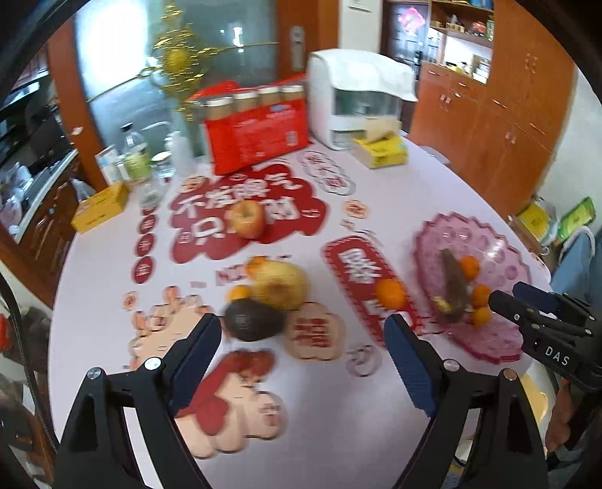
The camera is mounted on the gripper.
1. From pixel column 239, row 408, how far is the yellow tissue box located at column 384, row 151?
61.5 centimetres.
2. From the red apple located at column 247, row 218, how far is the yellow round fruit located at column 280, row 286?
15.0 centimetres.
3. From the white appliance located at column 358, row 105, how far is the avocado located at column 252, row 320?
58.3 centimetres.
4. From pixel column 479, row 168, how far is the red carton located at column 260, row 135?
183.9 centimetres.
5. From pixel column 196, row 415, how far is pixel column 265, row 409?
9.4 centimetres.
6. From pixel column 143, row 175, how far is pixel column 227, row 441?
61.8 centimetres.
